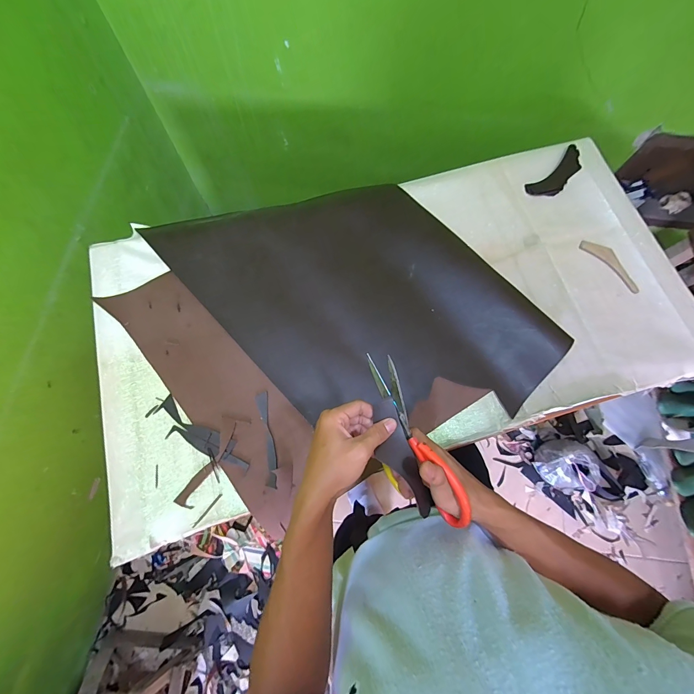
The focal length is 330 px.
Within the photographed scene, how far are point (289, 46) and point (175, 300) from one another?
808 millimetres

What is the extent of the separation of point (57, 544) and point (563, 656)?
1231 millimetres

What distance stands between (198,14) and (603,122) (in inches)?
47.23

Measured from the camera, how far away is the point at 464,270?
68.5 cm

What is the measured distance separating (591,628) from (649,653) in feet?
0.094

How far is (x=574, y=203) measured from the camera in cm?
76.9

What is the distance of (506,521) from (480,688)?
0.617 feet

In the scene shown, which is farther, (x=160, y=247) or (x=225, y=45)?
(x=225, y=45)

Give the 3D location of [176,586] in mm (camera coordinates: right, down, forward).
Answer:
(-600, 846, 1156)

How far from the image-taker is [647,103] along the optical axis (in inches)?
41.90

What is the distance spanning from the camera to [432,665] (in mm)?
215

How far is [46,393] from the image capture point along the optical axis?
2.724 feet

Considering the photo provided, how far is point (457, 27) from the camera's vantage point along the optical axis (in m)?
0.902

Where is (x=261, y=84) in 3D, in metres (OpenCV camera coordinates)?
(-0.265, -0.812, 1.013)

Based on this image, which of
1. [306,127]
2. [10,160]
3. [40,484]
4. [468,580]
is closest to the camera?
[468,580]

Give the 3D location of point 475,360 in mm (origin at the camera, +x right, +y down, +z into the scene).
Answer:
(257, 27, 653)

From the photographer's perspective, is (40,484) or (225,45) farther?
(225,45)

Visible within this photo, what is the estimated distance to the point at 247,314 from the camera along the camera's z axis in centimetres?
66.3

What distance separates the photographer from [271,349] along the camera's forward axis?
64.2cm

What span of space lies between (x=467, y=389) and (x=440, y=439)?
0.364 ft

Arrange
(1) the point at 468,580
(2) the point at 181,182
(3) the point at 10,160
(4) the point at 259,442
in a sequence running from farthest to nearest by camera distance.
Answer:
1. (2) the point at 181,182
2. (3) the point at 10,160
3. (4) the point at 259,442
4. (1) the point at 468,580

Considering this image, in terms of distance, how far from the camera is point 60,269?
825 mm

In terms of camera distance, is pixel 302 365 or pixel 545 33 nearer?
pixel 302 365
